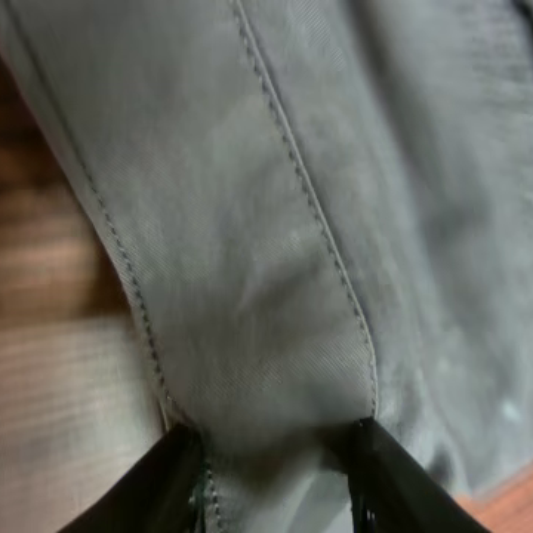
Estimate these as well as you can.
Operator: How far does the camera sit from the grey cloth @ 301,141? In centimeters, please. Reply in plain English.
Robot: Its depth is about 11.5 centimetres.
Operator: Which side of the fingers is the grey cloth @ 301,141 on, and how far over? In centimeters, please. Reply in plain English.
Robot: Maybe 0.5 centimetres right.
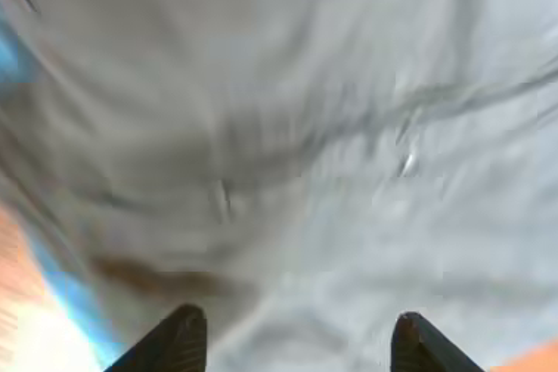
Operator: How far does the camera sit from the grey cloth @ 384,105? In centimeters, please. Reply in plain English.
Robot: Its depth is about 22.9 centimetres.
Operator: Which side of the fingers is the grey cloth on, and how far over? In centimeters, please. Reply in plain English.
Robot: Maybe 3.9 centimetres right.
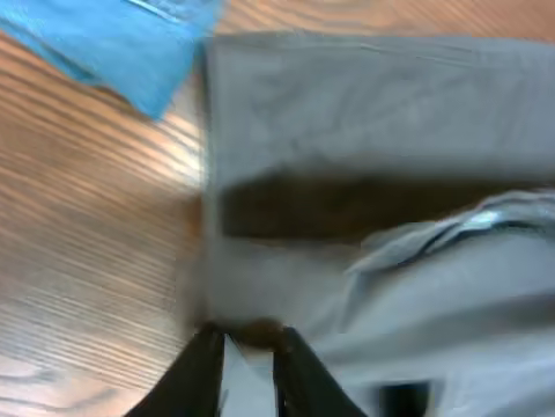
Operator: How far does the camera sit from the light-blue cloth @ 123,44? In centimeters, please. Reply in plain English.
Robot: Its depth is about 17.4 centimetres.
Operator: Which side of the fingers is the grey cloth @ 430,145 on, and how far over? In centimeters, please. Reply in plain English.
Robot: Maybe 11.8 centimetres right.
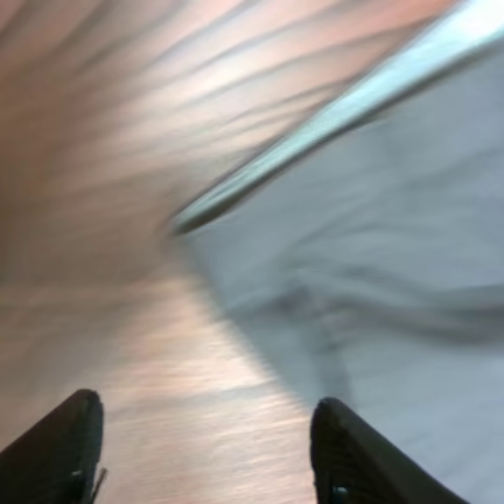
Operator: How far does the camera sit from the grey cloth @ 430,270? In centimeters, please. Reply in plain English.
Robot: Its depth is about 23.1 centimetres.
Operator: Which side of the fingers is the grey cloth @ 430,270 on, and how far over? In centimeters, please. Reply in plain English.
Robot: Maybe 11.3 centimetres right.
